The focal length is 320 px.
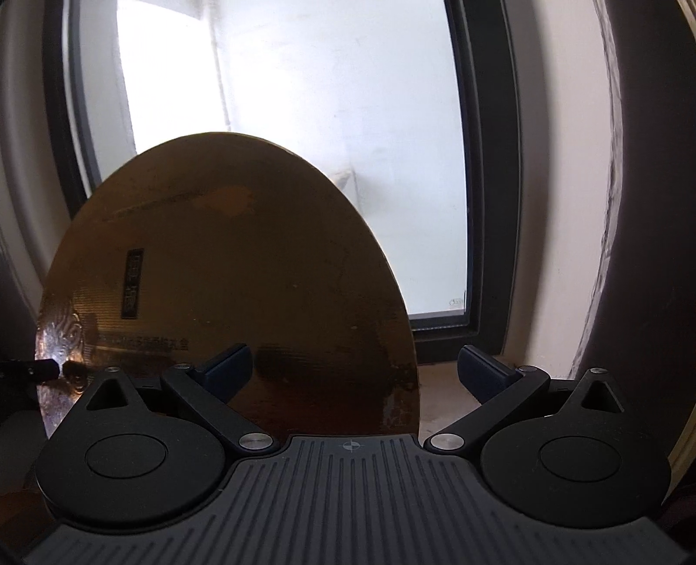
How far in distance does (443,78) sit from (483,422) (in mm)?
315

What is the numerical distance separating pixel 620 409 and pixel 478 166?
0.266 meters

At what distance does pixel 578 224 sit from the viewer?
0.202 meters

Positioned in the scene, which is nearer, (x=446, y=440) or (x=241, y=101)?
(x=446, y=440)

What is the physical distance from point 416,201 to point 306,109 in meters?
0.151

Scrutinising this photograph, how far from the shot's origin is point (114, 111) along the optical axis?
0.952ft

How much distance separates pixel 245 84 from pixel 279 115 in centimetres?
5.4

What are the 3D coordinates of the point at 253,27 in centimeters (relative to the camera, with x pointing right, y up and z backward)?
(-10.9, 27.6, -25.3)

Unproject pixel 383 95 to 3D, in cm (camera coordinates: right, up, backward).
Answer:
(2.7, 19.0, -28.4)

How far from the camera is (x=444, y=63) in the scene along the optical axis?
0.259m

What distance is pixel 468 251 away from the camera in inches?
12.97

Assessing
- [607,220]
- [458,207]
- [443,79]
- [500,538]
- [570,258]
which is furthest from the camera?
[458,207]

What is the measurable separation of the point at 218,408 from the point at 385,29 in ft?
1.124

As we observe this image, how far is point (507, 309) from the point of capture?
32.5cm

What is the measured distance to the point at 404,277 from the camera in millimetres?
370

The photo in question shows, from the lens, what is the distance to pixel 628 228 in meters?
0.149

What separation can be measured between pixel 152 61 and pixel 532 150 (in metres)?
0.430

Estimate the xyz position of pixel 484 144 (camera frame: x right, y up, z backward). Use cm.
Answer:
(11.9, 13.1, -26.5)

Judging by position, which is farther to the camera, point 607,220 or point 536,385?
point 607,220

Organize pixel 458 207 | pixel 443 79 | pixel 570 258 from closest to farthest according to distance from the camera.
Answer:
1. pixel 570 258
2. pixel 443 79
3. pixel 458 207

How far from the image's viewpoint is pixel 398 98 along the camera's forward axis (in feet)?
0.931

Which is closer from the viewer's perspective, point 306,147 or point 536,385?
point 536,385

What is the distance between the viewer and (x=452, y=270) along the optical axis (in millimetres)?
354
